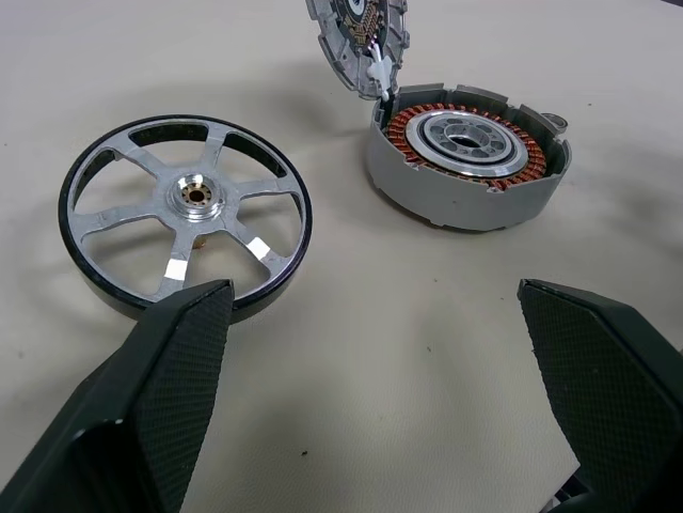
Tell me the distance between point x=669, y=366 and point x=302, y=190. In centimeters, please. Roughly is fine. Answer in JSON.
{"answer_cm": 12}
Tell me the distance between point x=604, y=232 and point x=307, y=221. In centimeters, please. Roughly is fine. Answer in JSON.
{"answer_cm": 15}
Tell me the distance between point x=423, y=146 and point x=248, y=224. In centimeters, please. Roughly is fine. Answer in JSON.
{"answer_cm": 9}
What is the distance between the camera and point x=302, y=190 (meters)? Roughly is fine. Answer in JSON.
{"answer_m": 0.16}
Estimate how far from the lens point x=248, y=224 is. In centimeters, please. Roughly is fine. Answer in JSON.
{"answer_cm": 17}
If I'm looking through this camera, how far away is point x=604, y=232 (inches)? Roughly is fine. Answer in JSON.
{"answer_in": 8}
